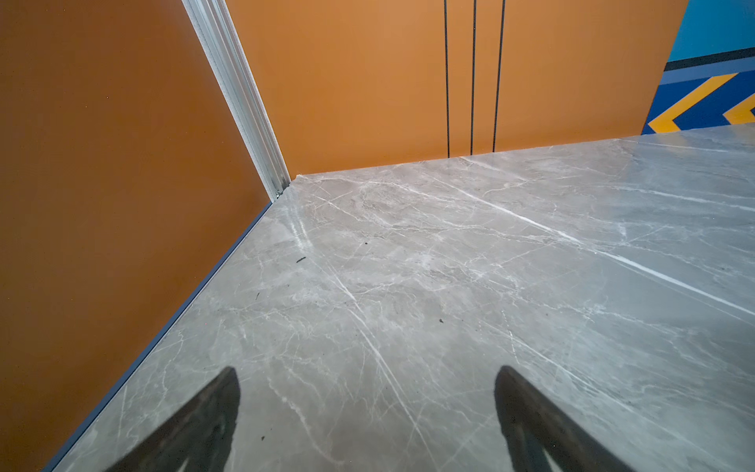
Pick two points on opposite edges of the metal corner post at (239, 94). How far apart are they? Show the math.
Actual span ~ 5.5 cm
Edge pixels: (226, 101), (256, 87)
Span in the image = sqrt((256 - 226)**2 + (101 - 87)**2) = 33 px
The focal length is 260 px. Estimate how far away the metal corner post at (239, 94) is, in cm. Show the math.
Distance from the camera = focal length * actual span / span in the image = 260 * 5.5 / 33 = 43.3 cm
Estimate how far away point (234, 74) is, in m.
0.440
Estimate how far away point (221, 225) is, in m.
0.430
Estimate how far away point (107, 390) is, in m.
0.275
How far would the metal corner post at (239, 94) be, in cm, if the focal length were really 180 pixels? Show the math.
Distance from the camera = focal length * actual span / span in the image = 180 * 5.5 / 33 = 30.0 cm
